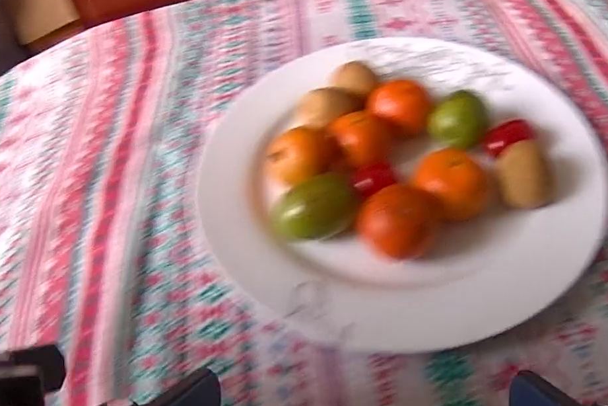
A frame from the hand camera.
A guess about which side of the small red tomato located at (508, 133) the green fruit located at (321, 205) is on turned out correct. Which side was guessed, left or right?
left

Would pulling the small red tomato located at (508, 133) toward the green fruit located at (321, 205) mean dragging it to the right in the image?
no

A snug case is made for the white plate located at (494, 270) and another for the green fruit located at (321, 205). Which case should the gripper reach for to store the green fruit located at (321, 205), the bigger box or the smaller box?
the smaller box

